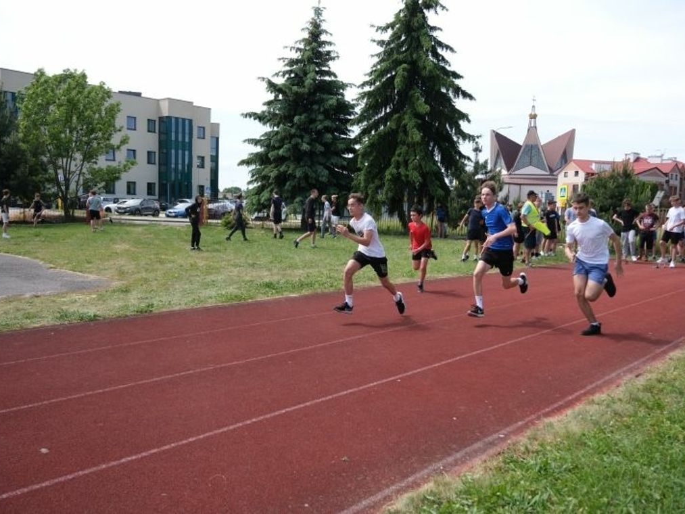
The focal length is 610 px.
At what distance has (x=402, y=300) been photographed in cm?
976

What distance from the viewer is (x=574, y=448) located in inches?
173

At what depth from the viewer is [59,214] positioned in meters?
37.7

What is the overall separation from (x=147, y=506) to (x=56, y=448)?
1.28m

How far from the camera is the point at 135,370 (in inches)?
263

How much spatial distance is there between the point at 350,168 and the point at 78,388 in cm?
2908

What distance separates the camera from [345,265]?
16.8 metres

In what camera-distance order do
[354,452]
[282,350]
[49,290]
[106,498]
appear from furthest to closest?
[49,290]
[282,350]
[354,452]
[106,498]

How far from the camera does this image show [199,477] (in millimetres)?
4128

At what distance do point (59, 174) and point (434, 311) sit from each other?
117 ft

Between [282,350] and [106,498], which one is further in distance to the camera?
[282,350]

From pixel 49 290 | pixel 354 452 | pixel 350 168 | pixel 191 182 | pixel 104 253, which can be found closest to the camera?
pixel 354 452

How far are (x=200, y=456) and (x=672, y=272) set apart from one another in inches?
642

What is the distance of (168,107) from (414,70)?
52.1m

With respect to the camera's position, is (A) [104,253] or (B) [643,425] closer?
(B) [643,425]

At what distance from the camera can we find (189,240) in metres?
24.4

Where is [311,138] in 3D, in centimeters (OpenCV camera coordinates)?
(-168, -642, 3282)

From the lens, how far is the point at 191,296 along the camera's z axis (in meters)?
11.4

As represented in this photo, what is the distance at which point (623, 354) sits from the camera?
7.51 metres

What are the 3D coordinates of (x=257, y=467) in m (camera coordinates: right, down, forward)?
(-0.60, 1.48, 4.28)

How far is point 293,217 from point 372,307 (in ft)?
90.1

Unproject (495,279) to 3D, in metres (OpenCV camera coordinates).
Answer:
(3.83, 0.56, 15.03)

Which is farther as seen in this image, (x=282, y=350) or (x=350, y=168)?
(x=350, y=168)
